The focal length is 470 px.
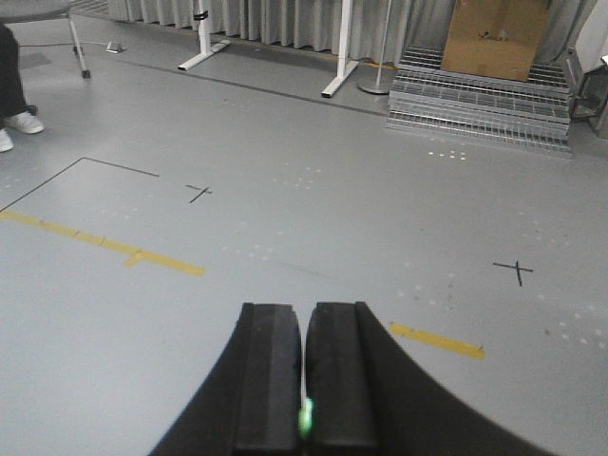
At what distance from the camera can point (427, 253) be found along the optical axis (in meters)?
1.729

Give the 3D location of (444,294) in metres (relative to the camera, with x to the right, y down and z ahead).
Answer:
(0.467, 0.275, 1.564)

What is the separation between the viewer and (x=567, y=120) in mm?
2452

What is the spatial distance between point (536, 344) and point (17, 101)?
7.873 ft

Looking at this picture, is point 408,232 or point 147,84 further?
point 147,84

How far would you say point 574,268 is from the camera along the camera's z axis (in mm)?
1701

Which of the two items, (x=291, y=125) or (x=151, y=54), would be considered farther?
(x=151, y=54)

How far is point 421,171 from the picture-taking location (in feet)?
7.225

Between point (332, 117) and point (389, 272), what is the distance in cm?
125.7

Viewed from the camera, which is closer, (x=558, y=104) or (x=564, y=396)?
(x=564, y=396)

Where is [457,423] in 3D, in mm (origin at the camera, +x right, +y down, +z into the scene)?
(26, 36, 79)

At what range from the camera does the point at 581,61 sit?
307.2 centimetres

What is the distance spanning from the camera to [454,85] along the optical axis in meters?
2.695

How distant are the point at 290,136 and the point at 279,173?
0.373m

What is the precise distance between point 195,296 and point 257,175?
2.509 feet

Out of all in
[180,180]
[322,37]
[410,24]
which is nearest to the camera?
[180,180]

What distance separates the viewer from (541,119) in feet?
8.142

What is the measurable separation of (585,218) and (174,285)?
5.448 feet

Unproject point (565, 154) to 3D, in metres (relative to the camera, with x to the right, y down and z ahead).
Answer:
(1.321, -0.290, 2.382)

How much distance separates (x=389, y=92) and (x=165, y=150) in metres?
1.449

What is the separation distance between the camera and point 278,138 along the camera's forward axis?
2.403 m

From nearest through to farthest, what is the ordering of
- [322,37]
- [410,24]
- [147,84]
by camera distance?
1. [147,84]
2. [410,24]
3. [322,37]

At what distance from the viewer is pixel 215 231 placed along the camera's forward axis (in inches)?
69.72
